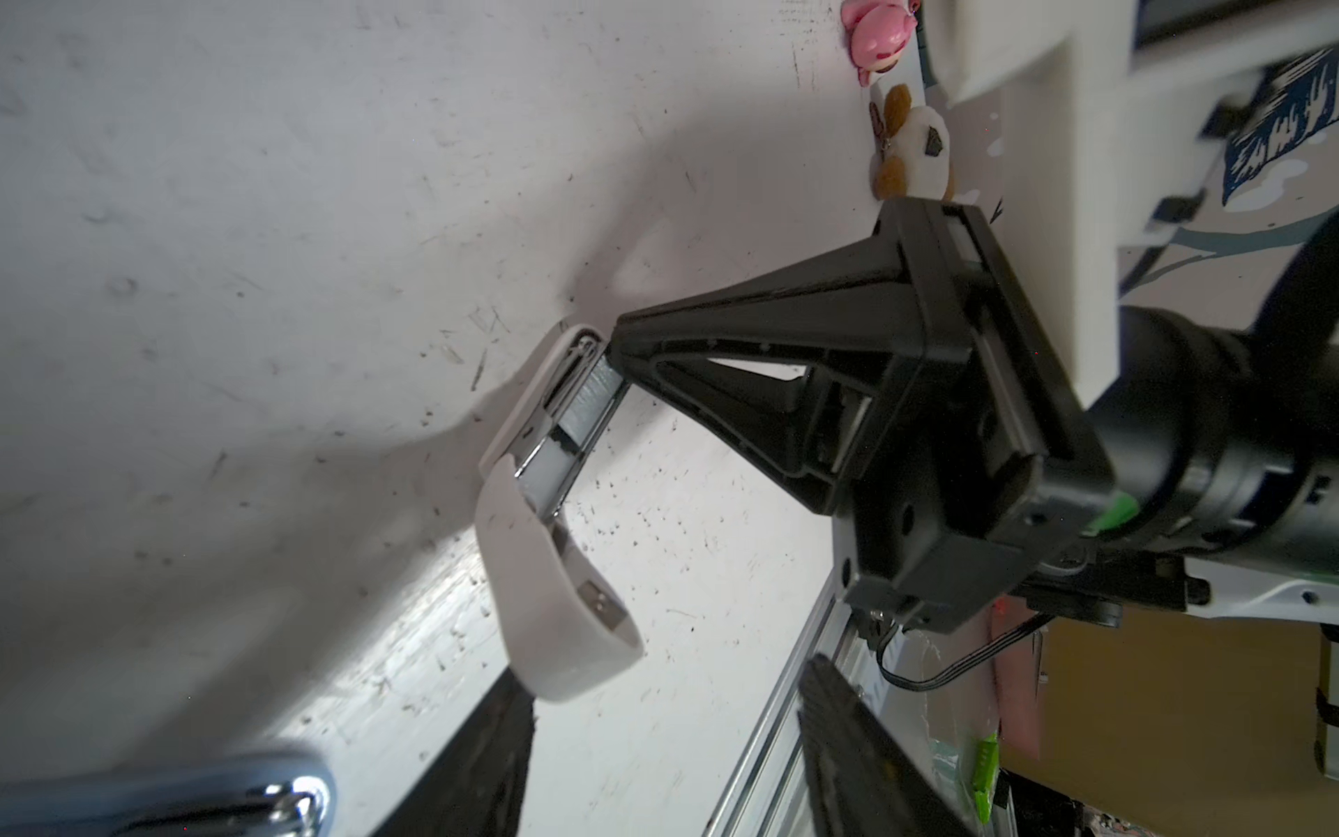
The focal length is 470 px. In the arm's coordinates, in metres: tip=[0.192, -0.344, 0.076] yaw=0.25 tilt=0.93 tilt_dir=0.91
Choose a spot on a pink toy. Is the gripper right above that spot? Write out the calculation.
Pink toy: pixel (872, 30)
Spot straight below the gripper: (500, 603)
Gap right in the picture: about 0.232 m
Gap up in the picture: about 0.286 m
Picture right, in the arm's axes = (cos(yaw), sin(yaw)) = (cos(0.25), sin(0.25)) = (0.969, 0.247)
Picture up, in the arm's axes = (-sin(yaw), cos(yaw)) = (-0.247, 0.969)
Move = gap right * picture right + gap up * picture up = 0.232 * (0.969, 0.247) + 0.286 * (-0.247, 0.969) = (0.154, 0.334) m
Target = tip + move = (0.192, -0.344) + (0.154, 0.334) = (0.346, -0.010) m
Length of the move = sqrt(0.154^2 + 0.334^2) = 0.368 m
Lined up (within 0.02 m)? 0.368 >= 0.02, so no
